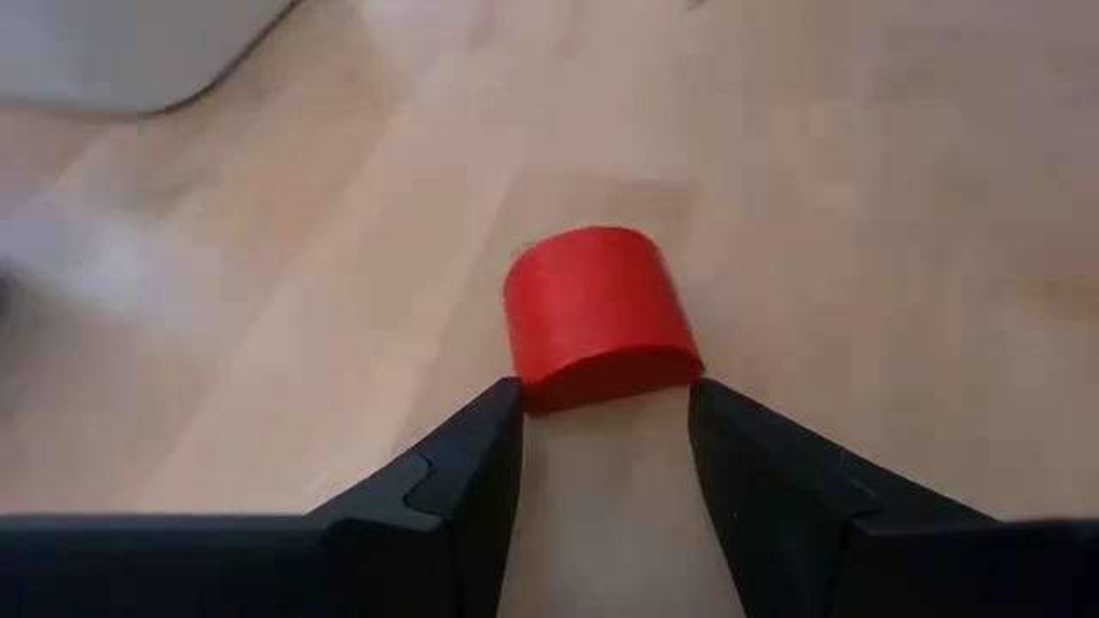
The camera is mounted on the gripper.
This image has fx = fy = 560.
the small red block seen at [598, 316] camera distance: 10.7 cm
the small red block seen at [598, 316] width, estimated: 3.6 cm
